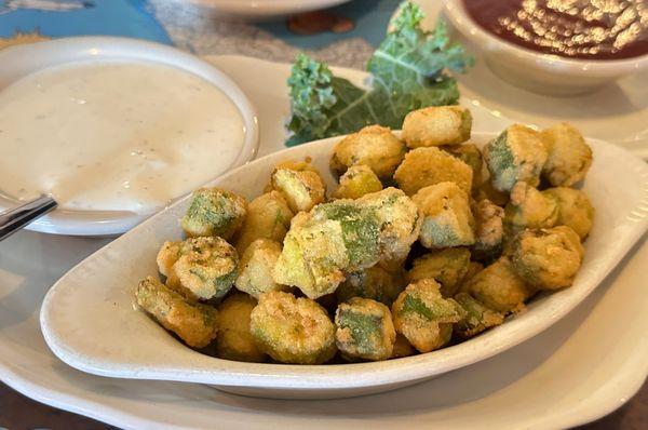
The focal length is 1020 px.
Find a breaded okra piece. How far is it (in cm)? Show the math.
Position in the image: (328, 246)
Opposite edges: (277, 282), (375, 212)
Size in the image = √((375 − 277)² + (282 − 212)²) = 120 px
True size ≈ 3.7 cm
Distance = focal length × true size / size in the image = 1020 × 3.7 / 120 = 31.4 cm
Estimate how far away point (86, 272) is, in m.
0.33
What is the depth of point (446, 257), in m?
0.34
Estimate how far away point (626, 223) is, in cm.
35.9
